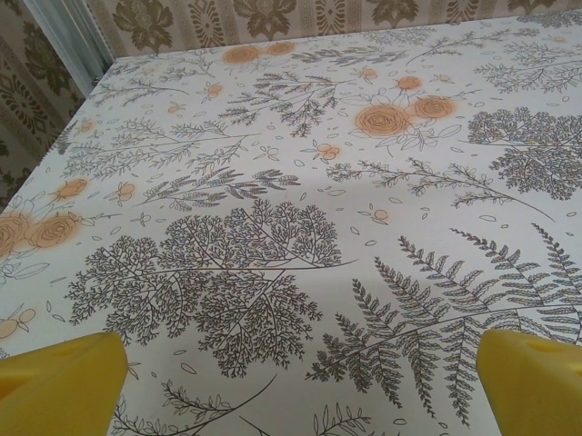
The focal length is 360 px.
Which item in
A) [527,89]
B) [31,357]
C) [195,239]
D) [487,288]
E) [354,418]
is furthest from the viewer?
[527,89]

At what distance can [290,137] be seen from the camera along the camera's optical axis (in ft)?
0.876

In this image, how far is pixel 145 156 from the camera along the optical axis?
10.77 inches

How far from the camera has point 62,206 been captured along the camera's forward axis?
248mm

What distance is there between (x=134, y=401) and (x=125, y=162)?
17.9cm

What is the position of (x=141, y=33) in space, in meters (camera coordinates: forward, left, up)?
(0.417, 0.181, 0.221)

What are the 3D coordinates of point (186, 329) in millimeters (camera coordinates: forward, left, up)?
(178, 54, -56)

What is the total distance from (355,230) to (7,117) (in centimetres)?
34.7

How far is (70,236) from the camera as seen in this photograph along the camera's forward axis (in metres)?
0.228

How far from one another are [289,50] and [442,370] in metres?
0.323

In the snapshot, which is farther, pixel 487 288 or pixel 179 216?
pixel 179 216

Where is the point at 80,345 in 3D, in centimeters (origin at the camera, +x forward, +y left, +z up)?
(8.1, 5.0, -3.0)

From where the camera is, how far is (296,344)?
0.166 metres

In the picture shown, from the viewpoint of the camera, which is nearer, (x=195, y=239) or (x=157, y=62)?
(x=195, y=239)

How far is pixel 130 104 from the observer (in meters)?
0.329

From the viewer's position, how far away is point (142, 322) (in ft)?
0.599

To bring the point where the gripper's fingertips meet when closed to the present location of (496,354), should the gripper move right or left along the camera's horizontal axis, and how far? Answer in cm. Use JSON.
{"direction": "right", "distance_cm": 4.7}

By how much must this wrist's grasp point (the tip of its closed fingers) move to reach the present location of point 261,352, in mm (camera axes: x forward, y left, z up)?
(72, 17, -29)

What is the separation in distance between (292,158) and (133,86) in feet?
0.681

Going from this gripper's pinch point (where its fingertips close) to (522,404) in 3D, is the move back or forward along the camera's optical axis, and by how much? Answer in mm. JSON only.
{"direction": "back", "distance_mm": 18}

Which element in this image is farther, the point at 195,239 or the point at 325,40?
the point at 325,40

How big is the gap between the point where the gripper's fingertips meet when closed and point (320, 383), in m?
0.072

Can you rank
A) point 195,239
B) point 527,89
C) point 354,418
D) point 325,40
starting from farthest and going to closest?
point 325,40
point 527,89
point 195,239
point 354,418

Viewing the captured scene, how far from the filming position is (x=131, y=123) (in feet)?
1.008

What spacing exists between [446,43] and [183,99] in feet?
0.827

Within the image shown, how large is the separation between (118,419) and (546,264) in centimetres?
21.6

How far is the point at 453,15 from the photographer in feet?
1.269
